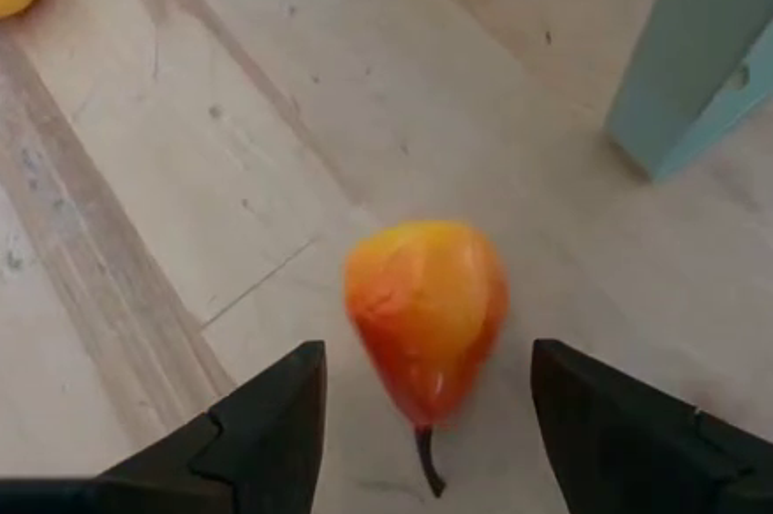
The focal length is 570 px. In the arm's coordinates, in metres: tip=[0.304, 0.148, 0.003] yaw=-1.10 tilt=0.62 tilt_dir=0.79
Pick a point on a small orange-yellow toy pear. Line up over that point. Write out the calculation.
Small orange-yellow toy pear: pixel (421, 314)
Going straight down, the gripper lands at: (426, 362)
Offset right in the picture ≈ 0.001 m
Offset up in the picture ≈ 0.008 m
Picture right, in the arm's axes = (cos(yaw), sin(yaw)) = (cos(-1.10), sin(-1.10)) = (0.454, -0.891)
Picture up, in the arm's axes = (-sin(yaw), cos(yaw)) = (0.891, 0.454)
Move = offset right × picture right + offset up × picture up = 0.001 × (0.454, -0.891) + 0.008 × (0.891, 0.454) = (0.008, 0.003) m
New position = tip + move = (0.304, 0.148) + (0.008, 0.003) = (0.312, 0.151) m
Distance to move = √(0.008² + 0.003²) = 0.009 m
Lined up before the move (within 0.02 m)? 0.009 < 0.02, so yes
